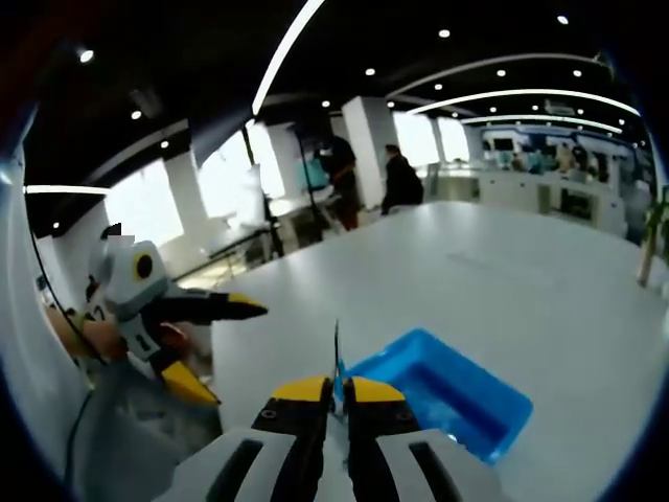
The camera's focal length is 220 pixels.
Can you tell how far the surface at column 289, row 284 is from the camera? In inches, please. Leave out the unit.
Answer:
22.4
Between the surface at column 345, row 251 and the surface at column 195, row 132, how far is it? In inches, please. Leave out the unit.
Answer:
36.9
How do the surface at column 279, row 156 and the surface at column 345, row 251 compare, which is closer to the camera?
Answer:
surface at column 345, row 251
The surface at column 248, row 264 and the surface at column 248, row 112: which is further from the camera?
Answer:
surface at column 248, row 264
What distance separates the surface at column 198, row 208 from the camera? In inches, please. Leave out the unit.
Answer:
127.1
